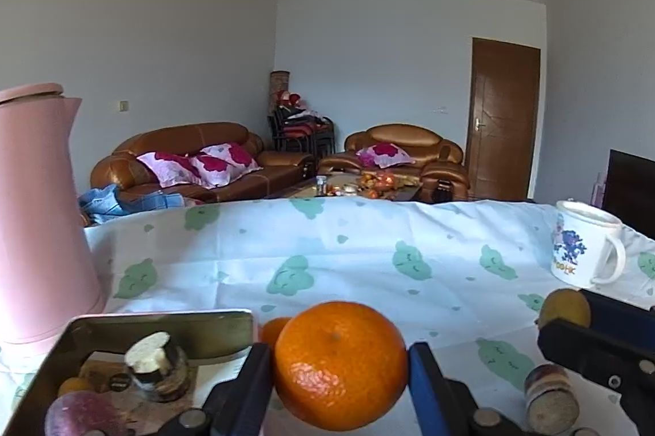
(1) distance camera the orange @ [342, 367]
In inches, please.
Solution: 4.0
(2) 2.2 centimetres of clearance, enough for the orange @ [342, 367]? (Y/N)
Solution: N
